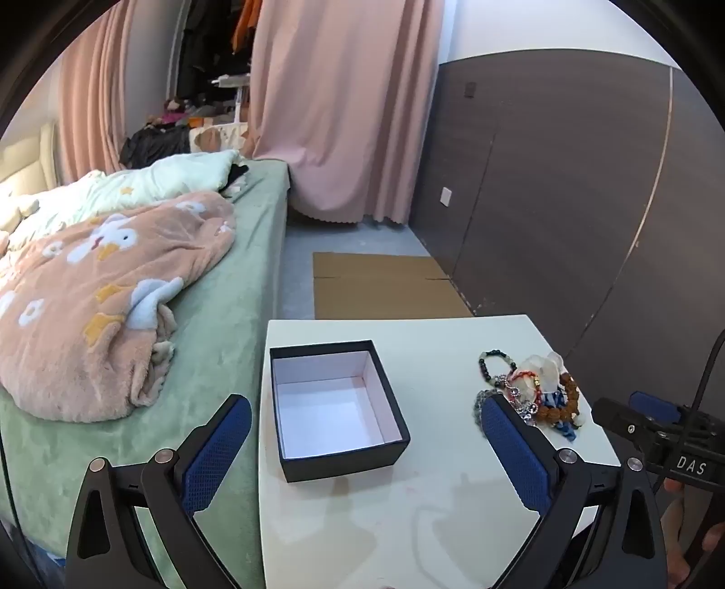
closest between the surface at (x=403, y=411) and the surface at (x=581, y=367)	the surface at (x=403, y=411)
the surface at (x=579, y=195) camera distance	0.579 meters
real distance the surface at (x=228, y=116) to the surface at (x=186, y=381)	1.908 meters
